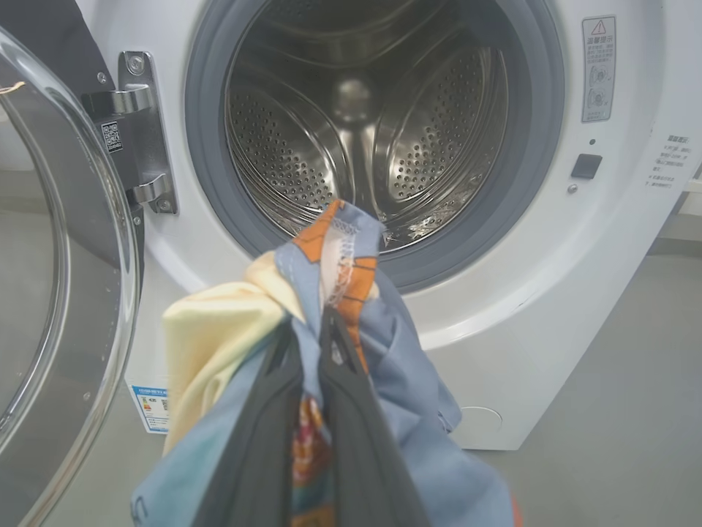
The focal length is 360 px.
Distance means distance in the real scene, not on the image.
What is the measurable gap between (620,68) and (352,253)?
0.324 m

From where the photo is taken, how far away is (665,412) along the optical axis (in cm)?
70.0

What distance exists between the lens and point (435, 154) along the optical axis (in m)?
0.633

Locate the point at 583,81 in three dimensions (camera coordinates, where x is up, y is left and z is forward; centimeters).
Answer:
(14.9, -18.9, 30.2)

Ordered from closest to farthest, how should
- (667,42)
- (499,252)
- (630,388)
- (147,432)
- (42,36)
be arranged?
(42,36) < (667,42) < (499,252) < (147,432) < (630,388)

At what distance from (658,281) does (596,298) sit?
962mm

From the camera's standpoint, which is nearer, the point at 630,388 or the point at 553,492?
the point at 553,492

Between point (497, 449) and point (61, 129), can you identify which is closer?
point (61, 129)

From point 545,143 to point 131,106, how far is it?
350 millimetres

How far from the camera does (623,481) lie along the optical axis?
575 mm

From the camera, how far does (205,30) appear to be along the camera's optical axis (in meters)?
0.266

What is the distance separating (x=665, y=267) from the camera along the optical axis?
1207 millimetres

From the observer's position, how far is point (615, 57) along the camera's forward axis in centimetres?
29.1

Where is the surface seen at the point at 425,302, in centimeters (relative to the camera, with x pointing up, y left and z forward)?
(-4.6, -8.4, 42.4)

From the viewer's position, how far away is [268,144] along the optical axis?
2.006 ft

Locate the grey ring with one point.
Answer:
[533,146]

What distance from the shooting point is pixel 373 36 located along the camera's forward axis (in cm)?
54.4
